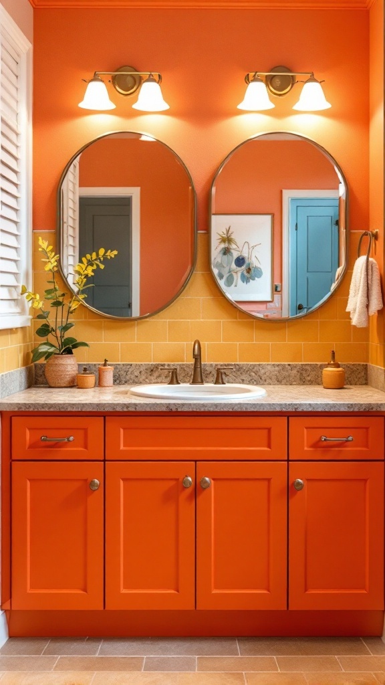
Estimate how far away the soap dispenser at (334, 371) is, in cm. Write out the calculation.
Opposite edges: (333, 350), (333, 389)
Actual span ~ 17.6 cm
Apparent span = 389 - 350 = 39 px
Focal length ~ 670 px
Depth = focal length * actual span / apparent span = 670 * 17.6 / 39 = 302.4 cm
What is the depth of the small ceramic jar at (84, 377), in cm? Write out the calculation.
Opposite edges: (85, 367), (85, 388)
Actual span ~ 9.7 cm
Apparent span = 388 - 367 = 21 px
Depth = focal length * actual span / apparent span = 670 * 9.7 / 21 = 309.5 cm
